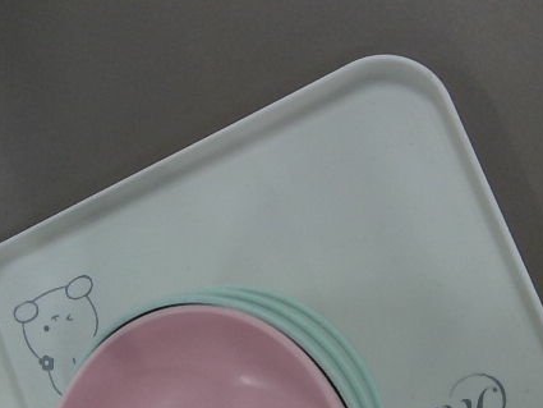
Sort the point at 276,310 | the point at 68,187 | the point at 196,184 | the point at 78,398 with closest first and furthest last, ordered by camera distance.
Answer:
1. the point at 78,398
2. the point at 276,310
3. the point at 196,184
4. the point at 68,187

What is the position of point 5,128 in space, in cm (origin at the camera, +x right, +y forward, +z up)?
(-16.1, 36.0, 4.6)

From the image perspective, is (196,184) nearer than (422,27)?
No

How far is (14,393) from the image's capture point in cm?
35.6

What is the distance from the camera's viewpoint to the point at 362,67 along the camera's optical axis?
29.3 cm

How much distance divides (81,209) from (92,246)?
0.074ft

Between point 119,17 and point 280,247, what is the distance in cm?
15.9

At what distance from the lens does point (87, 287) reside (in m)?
0.341

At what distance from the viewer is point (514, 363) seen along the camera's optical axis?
271 millimetres

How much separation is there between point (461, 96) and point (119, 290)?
0.686 ft

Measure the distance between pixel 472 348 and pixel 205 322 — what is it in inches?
4.95

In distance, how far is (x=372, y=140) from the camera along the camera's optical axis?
29.1 centimetres

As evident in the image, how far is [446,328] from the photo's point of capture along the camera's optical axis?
28.0 cm

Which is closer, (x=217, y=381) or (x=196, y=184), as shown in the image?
(x=217, y=381)

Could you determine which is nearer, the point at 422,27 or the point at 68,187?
the point at 422,27

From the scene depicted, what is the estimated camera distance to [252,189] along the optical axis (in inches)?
12.21

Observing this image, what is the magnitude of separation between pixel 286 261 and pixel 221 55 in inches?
4.50

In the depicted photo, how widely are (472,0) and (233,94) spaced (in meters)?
0.124

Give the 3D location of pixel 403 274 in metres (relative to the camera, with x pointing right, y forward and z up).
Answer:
(0.064, 0.286, -0.034)

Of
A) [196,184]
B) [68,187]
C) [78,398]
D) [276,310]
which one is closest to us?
[78,398]

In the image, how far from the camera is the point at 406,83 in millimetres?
287

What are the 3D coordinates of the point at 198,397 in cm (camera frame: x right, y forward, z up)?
(-3.6, 28.7, -9.5)

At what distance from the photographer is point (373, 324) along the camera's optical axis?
290 mm
